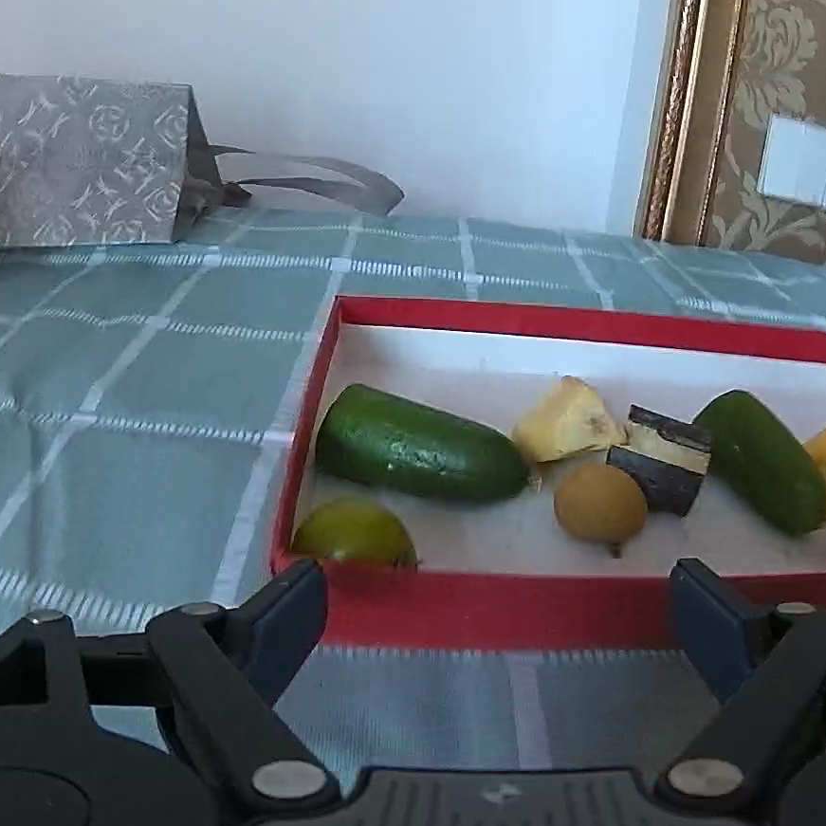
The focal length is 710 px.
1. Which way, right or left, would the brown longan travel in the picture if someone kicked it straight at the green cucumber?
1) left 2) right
1) left
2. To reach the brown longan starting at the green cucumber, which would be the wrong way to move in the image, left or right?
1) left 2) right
1) left
